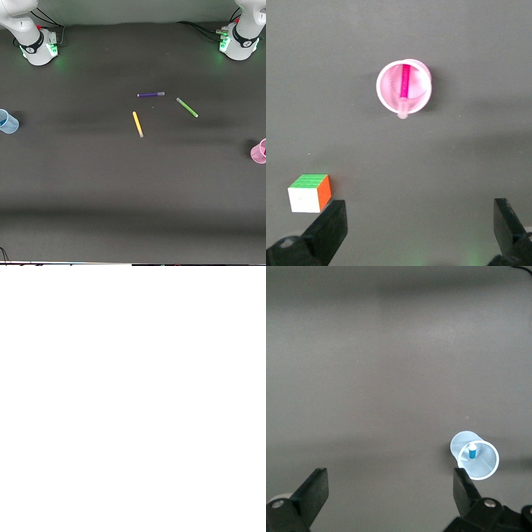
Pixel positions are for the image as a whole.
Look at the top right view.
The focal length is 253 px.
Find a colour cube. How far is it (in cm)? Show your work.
Location: (310, 192)
Endpoints: (288, 193), (331, 193)
Size in the image = 331 - 288 = 43 px
Real size ≈ 9.0 cm
Depth = focal length × real size / size in the image = 253 × 9.0 / 43 = 53.0 cm
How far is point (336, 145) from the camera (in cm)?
55.4
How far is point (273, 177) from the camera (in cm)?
58.0
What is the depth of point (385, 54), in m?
0.496
